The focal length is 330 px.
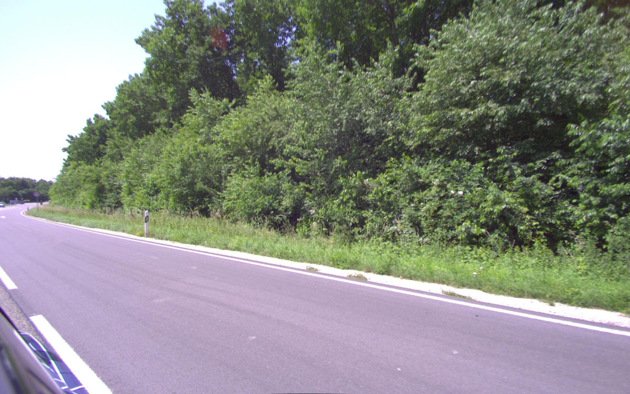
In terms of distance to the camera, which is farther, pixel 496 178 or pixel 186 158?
pixel 186 158

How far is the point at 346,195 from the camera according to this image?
488 inches

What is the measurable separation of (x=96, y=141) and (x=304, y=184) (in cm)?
6582

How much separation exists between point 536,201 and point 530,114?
3052mm

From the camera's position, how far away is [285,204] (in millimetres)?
13266

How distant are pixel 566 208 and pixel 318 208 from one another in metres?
8.18

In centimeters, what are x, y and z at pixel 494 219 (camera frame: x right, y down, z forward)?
(489, 60, 866)

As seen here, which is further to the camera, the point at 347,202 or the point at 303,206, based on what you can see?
the point at 303,206

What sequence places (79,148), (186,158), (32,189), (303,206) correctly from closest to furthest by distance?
1. (303,206)
2. (186,158)
3. (32,189)
4. (79,148)

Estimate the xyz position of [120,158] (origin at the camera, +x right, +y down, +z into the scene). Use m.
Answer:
(-20.36, -3.91, 35.17)

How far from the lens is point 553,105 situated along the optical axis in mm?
9169

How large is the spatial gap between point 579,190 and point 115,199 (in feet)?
110

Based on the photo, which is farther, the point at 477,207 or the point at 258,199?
the point at 258,199

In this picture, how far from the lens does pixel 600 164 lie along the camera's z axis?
824 cm

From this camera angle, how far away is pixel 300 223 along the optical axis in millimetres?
13958

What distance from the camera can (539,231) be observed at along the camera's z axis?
8.45 m

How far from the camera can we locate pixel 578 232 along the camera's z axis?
27.9ft

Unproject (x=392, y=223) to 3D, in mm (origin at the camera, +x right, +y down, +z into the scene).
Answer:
(2911, 944, 11525)

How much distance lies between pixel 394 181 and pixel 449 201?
3.62m

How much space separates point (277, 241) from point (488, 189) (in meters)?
6.46

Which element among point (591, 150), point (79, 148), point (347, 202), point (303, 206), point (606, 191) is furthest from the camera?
point (79, 148)

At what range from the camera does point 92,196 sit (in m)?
35.4

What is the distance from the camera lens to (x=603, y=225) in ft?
26.4
